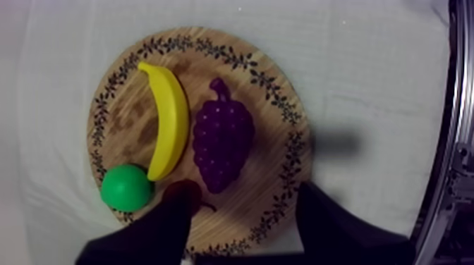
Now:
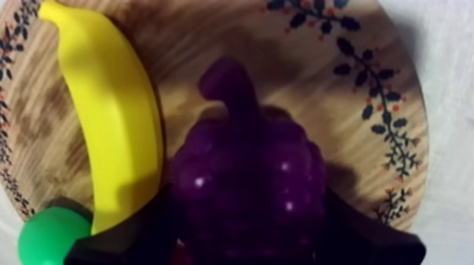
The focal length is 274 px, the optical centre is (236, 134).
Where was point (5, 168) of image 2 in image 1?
[96, 149]
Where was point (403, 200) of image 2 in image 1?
[299, 138]
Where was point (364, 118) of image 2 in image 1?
[266, 99]
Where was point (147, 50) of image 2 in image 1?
[182, 83]
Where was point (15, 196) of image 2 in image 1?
[98, 168]
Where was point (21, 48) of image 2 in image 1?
[122, 83]
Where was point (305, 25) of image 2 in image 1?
[237, 67]
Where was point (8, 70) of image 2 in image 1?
[112, 93]
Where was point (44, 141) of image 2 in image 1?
[127, 130]
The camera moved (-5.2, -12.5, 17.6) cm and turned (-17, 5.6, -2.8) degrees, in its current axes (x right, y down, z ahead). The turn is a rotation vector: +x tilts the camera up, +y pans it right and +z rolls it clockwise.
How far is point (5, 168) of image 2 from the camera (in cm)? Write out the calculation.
Match in image 1: (96, 149)
Lens distortion: too large to triangulate
Depth ≈ 17.0 cm
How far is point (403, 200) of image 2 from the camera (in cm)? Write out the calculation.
Match in image 1: (299, 138)
Lens distortion: too large to triangulate
Depth ≈ 13.5 cm
